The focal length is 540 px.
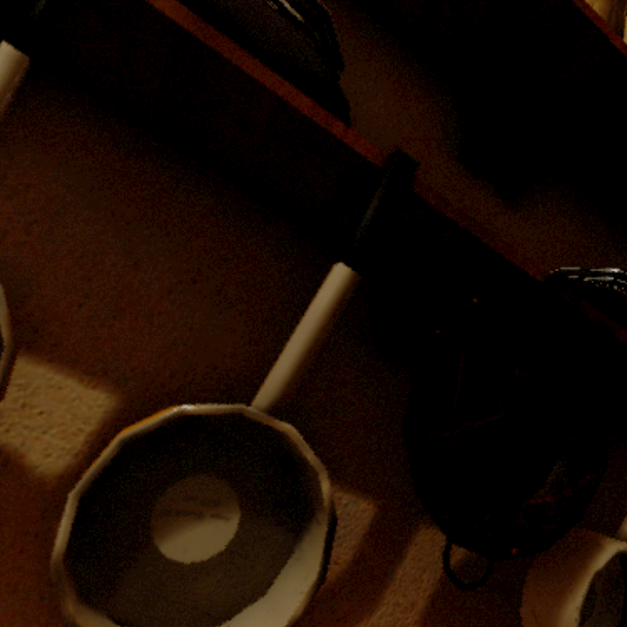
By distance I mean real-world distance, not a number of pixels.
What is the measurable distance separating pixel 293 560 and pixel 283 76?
56 cm

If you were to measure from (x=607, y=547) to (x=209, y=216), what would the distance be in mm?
759

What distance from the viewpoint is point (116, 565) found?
23.5 inches

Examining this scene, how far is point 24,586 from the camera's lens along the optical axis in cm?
70

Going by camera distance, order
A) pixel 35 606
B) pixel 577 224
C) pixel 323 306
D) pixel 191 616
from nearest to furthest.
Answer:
pixel 323 306
pixel 191 616
pixel 35 606
pixel 577 224

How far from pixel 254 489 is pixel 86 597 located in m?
0.20

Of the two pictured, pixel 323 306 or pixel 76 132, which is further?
pixel 76 132

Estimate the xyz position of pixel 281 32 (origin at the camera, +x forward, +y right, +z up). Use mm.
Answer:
(560, -29, 286)

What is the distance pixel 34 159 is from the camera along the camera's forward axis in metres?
0.74

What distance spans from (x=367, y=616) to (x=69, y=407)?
56 cm

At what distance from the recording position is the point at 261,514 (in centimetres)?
65

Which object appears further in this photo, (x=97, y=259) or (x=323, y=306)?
(x=97, y=259)

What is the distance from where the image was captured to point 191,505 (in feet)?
2.06

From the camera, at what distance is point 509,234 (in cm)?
101

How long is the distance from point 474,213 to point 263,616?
0.75 metres

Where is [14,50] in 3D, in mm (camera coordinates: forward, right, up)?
(490, -249, 222)

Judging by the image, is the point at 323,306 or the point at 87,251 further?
the point at 87,251

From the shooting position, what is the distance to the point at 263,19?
555mm

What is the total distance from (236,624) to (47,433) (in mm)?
339

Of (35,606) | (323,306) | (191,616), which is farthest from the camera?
(35,606)

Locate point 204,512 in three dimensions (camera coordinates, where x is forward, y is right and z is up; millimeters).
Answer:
(632, -122, -230)

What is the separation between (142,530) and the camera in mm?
608

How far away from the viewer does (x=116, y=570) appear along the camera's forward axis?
1.96 feet
